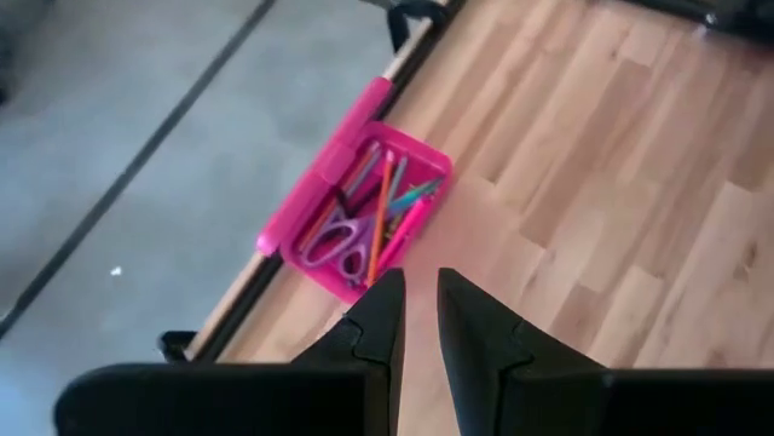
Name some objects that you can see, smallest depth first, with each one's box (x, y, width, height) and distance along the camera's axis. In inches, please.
1. pink pencil case: [256, 78, 196, 225], 14.8 in
2. black metal clamp: [157, 331, 40, 32], 18.9 in
3. pink marker: [377, 197, 54, 75], 19.4 in
4. teal pen: [389, 178, 54, 35], 19.8 in

